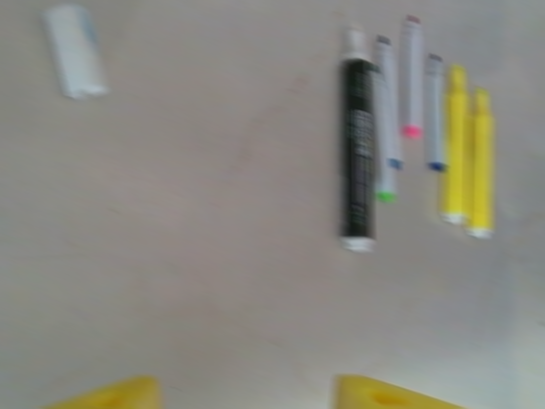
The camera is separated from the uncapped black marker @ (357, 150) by 27.6 centimeters.
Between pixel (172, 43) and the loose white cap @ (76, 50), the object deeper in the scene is pixel (172, 43).
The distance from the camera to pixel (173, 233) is 20.3 centimeters.
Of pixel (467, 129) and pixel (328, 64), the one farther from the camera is pixel (467, 129).
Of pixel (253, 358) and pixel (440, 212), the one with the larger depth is pixel (440, 212).
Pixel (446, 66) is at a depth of 37.6 centimeters.
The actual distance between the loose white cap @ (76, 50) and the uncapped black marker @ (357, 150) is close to 16.4 centimeters.
